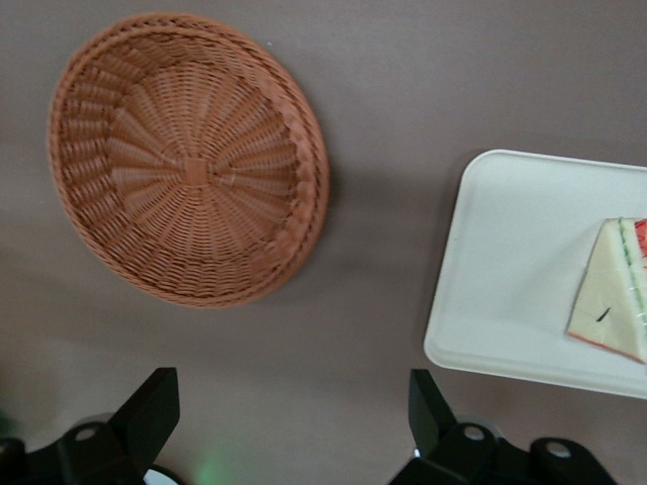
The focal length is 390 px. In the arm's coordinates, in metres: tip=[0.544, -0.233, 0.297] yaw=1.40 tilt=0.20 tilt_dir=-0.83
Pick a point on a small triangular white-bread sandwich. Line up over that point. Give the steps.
Small triangular white-bread sandwich: at (608, 317)
Spot straight below the gripper: (346, 211)
Error right in the image: about 0.287 m
Error up in the image: about -0.109 m
Image right, in the arm's axes = (cos(yaw), sin(yaw)) = (cos(1.40), sin(1.40)) = (0.170, 0.985)
Image up, in the arm's axes = (-sin(yaw), cos(yaw)) = (-0.985, 0.170)
Move = error right * image right + error up * image up = 0.287 * (0.170, 0.985) + (-0.109) * (-0.985, 0.170) = (0.156, 0.264) m
Goal = tip + move = (0.544, -0.233) + (0.156, 0.264) = (0.700, 0.031) m
Distance to move = sqrt(0.156^2 + 0.264^2) = 0.307 m
Lined up before moving (within 0.02 m)? 0.307 >= 0.02, so no
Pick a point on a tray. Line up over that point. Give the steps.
Tray: at (531, 211)
Spot straight below the gripper: (346, 211)
Error right in the image: about 0.197 m
Error up in the image: about 0.004 m
Image right, in the arm's axes = (cos(yaw), sin(yaw)) = (cos(1.40), sin(1.40)) = (0.170, 0.985)
Image up, in the arm's axes = (-sin(yaw), cos(yaw)) = (-0.985, 0.170)
Move = error right * image right + error up * image up = 0.197 * (0.170, 0.985) + 0.004 * (-0.985, 0.170) = (0.030, 0.195) m
Goal = tip + move = (0.544, -0.233) + (0.030, 0.195) = (0.574, -0.038) m
Distance to move = sqrt(0.030^2 + 0.195^2) = 0.197 m
Lined up before moving (within 0.02 m)? 0.197 >= 0.02, so no
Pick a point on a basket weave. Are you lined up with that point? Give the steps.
Basket weave: at (187, 152)
Spot straight below the gripper: (346, 211)
Error right in the image: about -0.171 m
Error up in the image: about 0.066 m
Image right, in the arm's axes = (cos(yaw), sin(yaw)) = (cos(1.40), sin(1.40)) = (0.170, 0.985)
Image up, in the arm's axes = (-sin(yaw), cos(yaw)) = (-0.985, 0.170)
Move = error right * image right + error up * image up = -0.171 * (0.170, 0.985) + 0.066 * (-0.985, 0.170) = (-0.094, -0.157) m
Goal = tip + move = (0.544, -0.233) + (-0.094, -0.157) = (0.450, -0.390) m
Distance to move = sqrt((-0.094)^2 + (-0.157)^2) = 0.183 m
Lined up (within 0.02 m)? 0.183 >= 0.02, so no
